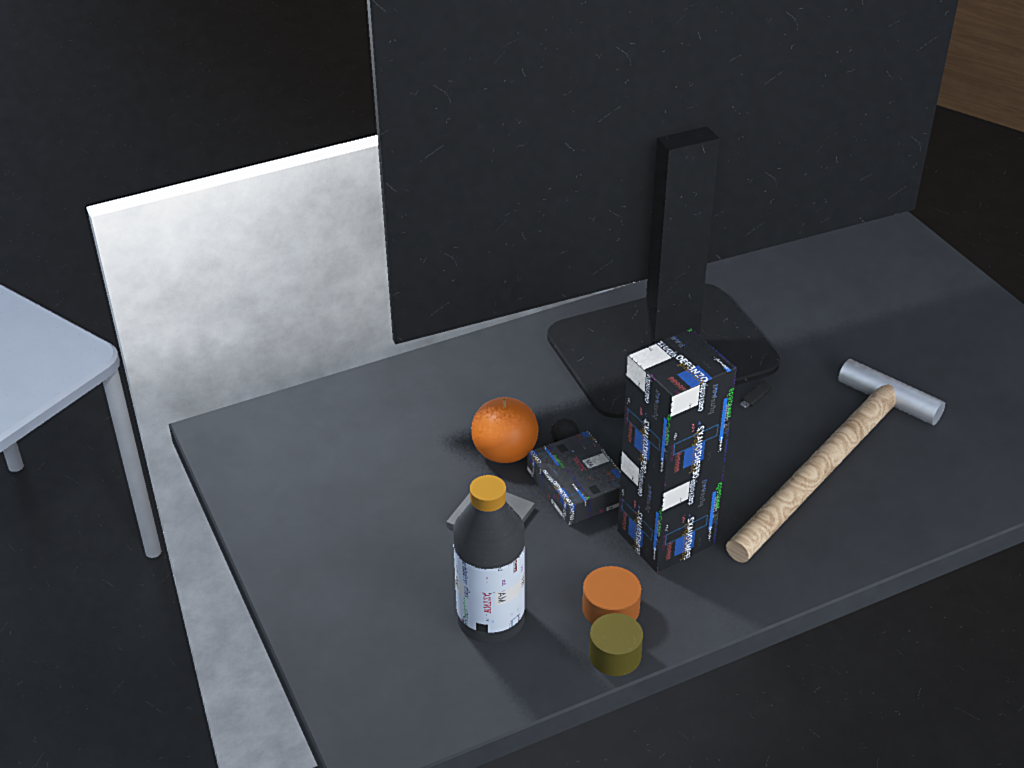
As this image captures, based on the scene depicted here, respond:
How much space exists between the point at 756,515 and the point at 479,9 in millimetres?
533

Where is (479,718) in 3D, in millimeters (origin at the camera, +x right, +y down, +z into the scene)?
(-28, 283, 1224)

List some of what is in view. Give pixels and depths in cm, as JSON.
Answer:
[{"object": "hammer", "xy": [834, 450], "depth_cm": 143.6}, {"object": "box", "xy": [674, 448], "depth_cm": 124.7}]

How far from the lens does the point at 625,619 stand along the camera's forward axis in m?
1.267

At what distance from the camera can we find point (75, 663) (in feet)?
7.938

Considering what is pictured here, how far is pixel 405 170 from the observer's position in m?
1.311

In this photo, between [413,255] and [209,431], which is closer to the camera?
[413,255]

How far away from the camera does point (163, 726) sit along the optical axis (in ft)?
7.618

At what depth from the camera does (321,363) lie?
1777 millimetres

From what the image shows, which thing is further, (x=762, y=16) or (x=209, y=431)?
(x=209, y=431)

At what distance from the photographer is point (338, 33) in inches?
162.65

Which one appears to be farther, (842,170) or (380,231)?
(380,231)

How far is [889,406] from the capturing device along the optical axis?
4.912 feet

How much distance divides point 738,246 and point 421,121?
41.7 cm

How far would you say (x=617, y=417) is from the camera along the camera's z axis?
4.946 ft

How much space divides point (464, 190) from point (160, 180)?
2.367 m

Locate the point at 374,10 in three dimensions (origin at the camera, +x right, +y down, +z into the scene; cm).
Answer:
(-11.4, -31.1, 120.1)

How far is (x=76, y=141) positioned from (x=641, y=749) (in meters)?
2.269
